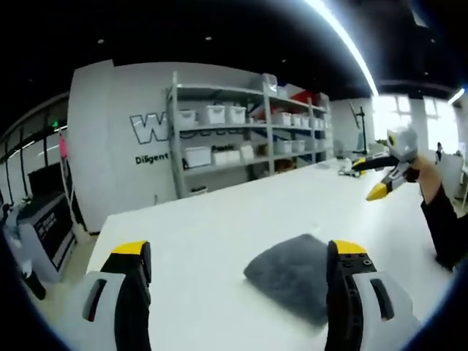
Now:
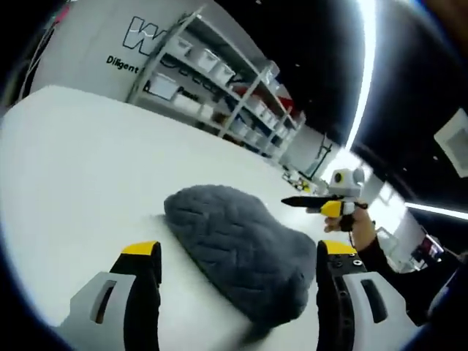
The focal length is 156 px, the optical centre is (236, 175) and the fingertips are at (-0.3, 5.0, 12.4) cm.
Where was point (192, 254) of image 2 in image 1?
[272, 296]
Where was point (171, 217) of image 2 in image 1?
[250, 281]
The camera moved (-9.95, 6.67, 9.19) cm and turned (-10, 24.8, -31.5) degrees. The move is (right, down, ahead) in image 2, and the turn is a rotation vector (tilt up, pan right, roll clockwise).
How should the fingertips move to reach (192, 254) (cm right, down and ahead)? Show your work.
Same point in image 1: (272, 296)
Lens distortion: too large to triangulate
Depth ≈ 14.2 cm
Right of the camera ≈ -4.6 cm
Down from the camera ≈ 8.3 cm
Offset = (right, down, depth) − fingertips = (-4.6, 8.3, 14.2) − (-0.3, 5.0, 12.4) = (-4.3, 3.3, 1.8) cm
Would closing now pinch that exact spot? no
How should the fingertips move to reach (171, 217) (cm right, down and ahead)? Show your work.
Same point in image 1: (250, 281)
Lens distortion: too large to triangulate
Depth ≈ 15.7 cm
Right of the camera ≈ -7.2 cm
Down from the camera ≈ 4.7 cm
Offset = (right, down, depth) − fingertips = (-7.2, 4.7, 15.7) − (-0.3, 5.0, 12.4) = (-6.9, -0.3, 3.3) cm
Would closing now pinch that exact spot? no
